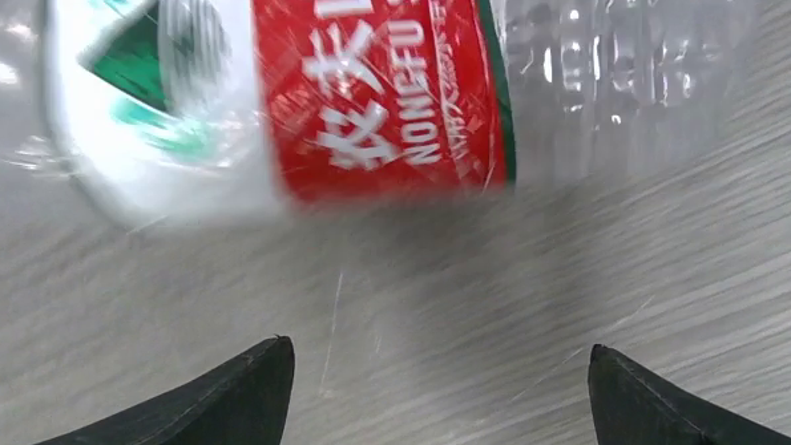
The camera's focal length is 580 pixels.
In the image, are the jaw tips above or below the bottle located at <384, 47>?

In the image, the jaw tips are below the bottle located at <384, 47>.

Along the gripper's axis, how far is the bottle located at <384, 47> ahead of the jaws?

Around 1.8 centimeters to go.

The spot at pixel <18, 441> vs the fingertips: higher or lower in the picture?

The spot at pixel <18, 441> is lower in the picture.

